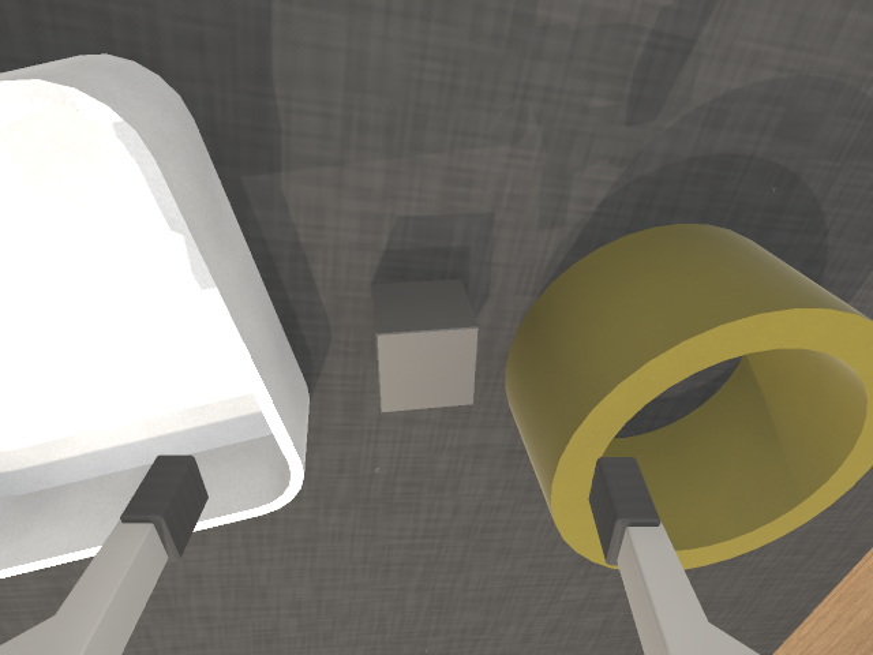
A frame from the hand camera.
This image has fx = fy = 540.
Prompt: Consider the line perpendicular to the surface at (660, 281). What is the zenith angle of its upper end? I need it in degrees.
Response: 90

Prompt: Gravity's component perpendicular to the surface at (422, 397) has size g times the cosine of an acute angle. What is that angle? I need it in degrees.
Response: 0

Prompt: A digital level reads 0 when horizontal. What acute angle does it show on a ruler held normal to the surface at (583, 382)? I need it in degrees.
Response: 0

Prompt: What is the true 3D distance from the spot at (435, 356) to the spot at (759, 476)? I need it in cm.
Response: 12

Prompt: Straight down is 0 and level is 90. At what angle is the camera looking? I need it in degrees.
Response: 34

